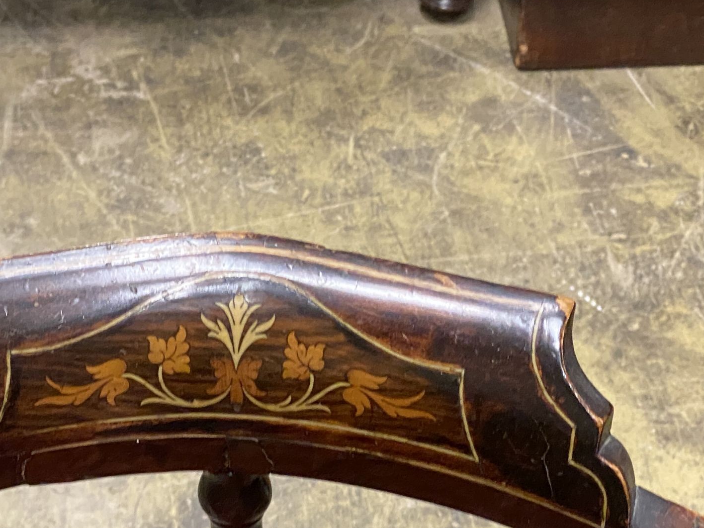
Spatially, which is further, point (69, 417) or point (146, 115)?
point (146, 115)

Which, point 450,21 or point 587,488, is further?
point 450,21

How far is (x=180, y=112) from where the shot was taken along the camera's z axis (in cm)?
238

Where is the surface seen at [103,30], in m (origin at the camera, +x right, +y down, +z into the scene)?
(-0.40, -0.37, 2.53)

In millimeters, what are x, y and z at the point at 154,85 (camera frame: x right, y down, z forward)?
(-304, -274, 2426)

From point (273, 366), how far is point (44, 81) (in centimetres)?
184

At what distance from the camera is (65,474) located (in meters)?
0.71

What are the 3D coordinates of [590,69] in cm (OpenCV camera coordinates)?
(37, -30, 250)

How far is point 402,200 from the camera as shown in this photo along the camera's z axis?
2.24 m

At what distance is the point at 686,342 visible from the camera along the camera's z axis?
2.04 meters

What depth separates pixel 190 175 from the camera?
7.42 feet

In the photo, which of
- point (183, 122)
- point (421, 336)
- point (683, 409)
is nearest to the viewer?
point (421, 336)

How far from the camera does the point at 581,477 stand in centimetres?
66

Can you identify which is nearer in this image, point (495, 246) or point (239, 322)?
point (239, 322)

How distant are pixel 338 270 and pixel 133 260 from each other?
0.29ft

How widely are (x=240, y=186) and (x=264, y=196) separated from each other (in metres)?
0.04

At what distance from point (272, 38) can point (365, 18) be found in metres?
0.16

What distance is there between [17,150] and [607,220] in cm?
86

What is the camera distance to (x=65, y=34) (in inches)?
99.2

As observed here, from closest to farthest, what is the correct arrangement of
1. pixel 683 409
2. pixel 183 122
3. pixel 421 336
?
pixel 421 336
pixel 683 409
pixel 183 122

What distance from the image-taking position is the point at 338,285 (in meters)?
0.66

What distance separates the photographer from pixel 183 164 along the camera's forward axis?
2280 mm

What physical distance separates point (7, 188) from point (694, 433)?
3.31 ft
